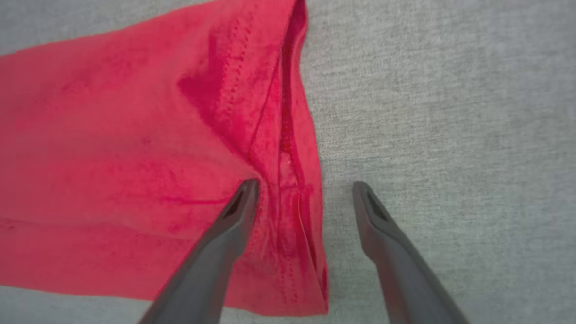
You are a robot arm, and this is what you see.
1. Taking depth into account, what's the distance between the spot at pixel (x=156, y=188) and the spot at pixel (x=500, y=295)? Measure in inches.
about 6.5 in
2. Distance of the spot at pixel (x=461, y=134) from the lens? Measure in inches.
about 3.6 in
3. Estimate the distance that separates the spot at pixel (x=72, y=82) and the spot at pixel (x=302, y=117). Measure in inches.
about 4.9 in
4. Camera-to-spot at pixel (x=500, y=295) range? Measure in inches.
about 3.7 in
5. Please tell me the depth of the spot at pixel (x=215, y=88) as seen from the camera. Measure in inches.
about 4.1 in
6. distance camera the spot at pixel (x=302, y=117)
Measure in inches.
about 4.1 in
